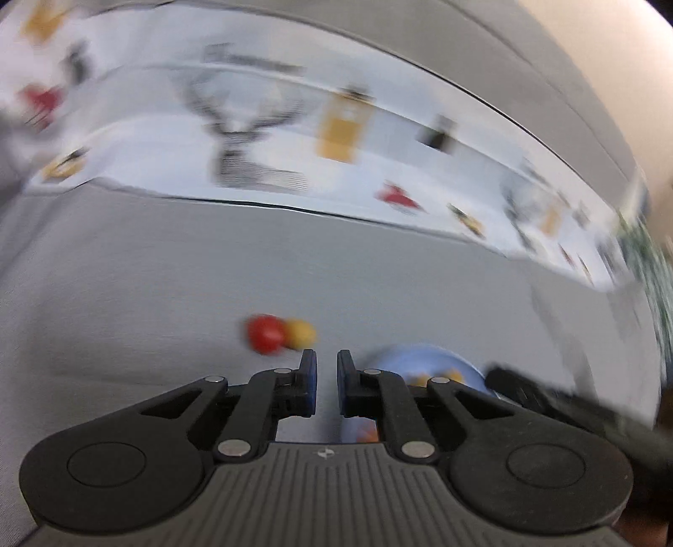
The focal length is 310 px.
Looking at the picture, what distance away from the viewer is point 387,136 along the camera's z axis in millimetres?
456

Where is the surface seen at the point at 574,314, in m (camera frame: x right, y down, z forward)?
(0.546, 0.073, 0.536)

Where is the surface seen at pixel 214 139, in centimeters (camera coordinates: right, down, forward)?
(-15.4, -19.3, 37.2)

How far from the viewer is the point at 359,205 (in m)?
0.41

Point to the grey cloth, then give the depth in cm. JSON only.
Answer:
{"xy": [167, 274], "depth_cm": 25.2}

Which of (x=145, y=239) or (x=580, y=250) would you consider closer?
(x=145, y=239)

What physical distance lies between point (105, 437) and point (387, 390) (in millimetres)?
81

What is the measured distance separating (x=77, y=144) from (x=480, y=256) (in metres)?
0.63

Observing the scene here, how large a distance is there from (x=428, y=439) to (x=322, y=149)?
445 millimetres

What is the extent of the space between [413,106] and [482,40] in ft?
0.59

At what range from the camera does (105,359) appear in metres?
0.19

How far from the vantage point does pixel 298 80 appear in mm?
369

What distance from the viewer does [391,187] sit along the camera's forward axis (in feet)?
1.55

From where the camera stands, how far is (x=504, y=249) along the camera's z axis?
528 mm

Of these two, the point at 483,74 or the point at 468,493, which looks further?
the point at 483,74

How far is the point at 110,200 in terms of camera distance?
257 millimetres

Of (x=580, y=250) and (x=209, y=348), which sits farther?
(x=580, y=250)

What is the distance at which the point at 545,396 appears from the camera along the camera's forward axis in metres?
0.14
